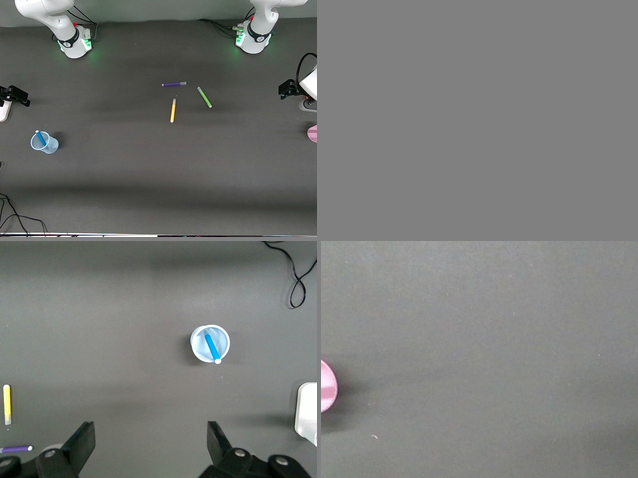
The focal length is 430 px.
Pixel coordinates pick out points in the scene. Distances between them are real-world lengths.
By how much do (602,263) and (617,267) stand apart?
0.057 ft

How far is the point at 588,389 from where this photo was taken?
0.526m

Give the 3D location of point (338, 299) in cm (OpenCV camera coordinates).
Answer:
(-17.2, -7.3, 56.4)

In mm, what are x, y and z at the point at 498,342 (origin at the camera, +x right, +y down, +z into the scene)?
(25, -20, 537)

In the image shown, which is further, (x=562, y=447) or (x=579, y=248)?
(x=562, y=447)

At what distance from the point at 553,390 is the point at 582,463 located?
0.104 meters

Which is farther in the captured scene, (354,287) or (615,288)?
(354,287)

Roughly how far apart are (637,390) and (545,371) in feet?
0.380

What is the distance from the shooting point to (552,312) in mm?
518

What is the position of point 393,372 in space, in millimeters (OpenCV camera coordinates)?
(-109, 18, 569)

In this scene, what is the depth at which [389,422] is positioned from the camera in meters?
0.582

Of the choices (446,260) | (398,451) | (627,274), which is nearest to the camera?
(627,274)

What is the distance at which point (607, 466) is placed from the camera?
0.539 metres

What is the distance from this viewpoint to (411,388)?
1.865 feet

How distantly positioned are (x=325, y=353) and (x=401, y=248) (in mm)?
168

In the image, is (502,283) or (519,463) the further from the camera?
(519,463)

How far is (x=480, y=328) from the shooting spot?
1.765 ft

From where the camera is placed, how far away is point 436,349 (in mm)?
553

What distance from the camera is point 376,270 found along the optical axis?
54.9cm

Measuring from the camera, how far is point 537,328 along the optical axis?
1.722ft

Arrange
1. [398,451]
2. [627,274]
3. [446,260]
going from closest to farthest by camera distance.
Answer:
[627,274]
[446,260]
[398,451]

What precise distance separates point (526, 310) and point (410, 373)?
0.168 meters

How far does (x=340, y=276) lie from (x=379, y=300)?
55 mm
